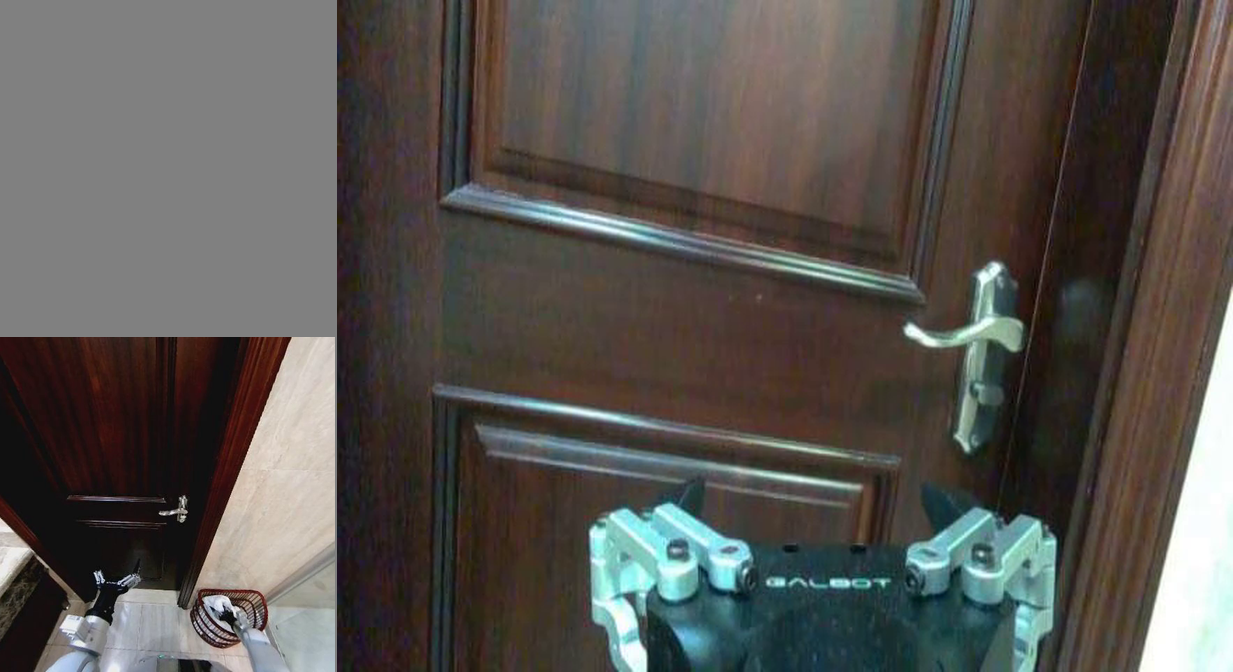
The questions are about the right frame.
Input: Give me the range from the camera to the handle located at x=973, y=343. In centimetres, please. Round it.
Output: 47 centimetres
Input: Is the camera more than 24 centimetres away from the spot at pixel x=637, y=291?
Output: yes
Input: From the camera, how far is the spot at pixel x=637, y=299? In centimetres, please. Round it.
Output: 45 centimetres
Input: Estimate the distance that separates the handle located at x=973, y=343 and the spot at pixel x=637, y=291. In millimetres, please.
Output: 342 millimetres
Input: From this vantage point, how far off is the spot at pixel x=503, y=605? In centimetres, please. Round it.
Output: 48 centimetres
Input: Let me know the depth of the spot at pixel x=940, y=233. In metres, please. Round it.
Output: 0.48 metres
